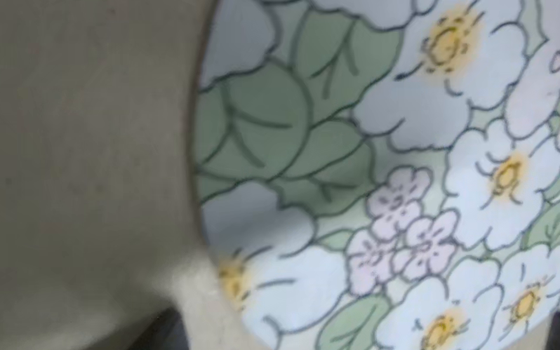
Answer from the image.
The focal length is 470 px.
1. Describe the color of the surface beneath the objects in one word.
Beige
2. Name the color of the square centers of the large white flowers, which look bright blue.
They're yellow and rounded, not blue squares
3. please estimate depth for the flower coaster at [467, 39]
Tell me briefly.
92 mm from the camera.
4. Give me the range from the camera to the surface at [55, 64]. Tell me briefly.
Close to 74 mm.
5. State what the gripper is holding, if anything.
Nothing visible
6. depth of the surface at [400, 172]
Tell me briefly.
Somewhere near 105 mm.
